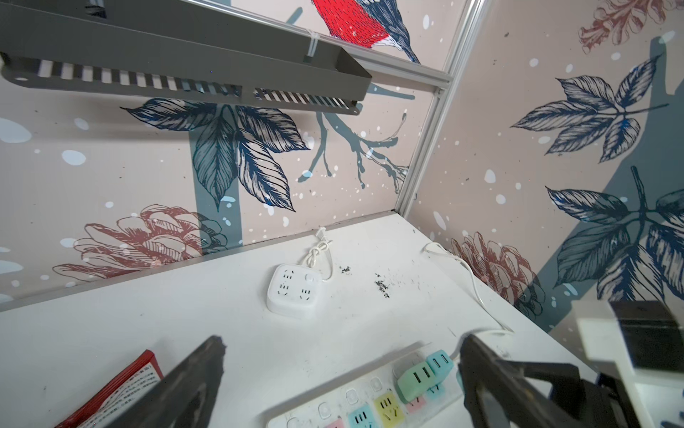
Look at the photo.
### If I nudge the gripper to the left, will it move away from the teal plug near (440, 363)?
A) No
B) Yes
B

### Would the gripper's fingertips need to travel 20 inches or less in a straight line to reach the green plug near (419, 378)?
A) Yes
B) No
A

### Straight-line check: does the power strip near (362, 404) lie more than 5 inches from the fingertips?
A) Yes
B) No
A

